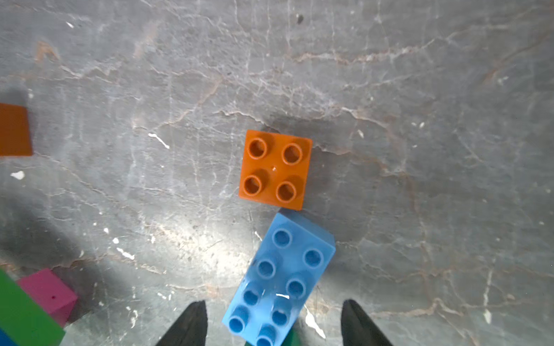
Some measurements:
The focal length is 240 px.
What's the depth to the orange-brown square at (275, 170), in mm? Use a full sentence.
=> The depth of the orange-brown square at (275, 170) is 111 millimetres.
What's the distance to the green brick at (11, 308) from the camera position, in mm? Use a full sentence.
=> The green brick at (11, 308) is at a depth of 135 millimetres.
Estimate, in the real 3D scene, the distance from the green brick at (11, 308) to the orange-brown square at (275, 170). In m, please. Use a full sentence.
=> The actual distance between the green brick at (11, 308) and the orange-brown square at (275, 170) is close to 0.175 metres.
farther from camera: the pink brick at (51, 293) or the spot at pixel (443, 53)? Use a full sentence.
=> Of the pink brick at (51, 293) and the spot at pixel (443, 53), the one with the larger depth is the pink brick at (51, 293).
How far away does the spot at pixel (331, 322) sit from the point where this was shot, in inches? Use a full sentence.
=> Looking through the camera, the spot at pixel (331, 322) is about 5.2 inches away.
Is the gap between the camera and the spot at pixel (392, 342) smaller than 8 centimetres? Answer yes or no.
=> No.
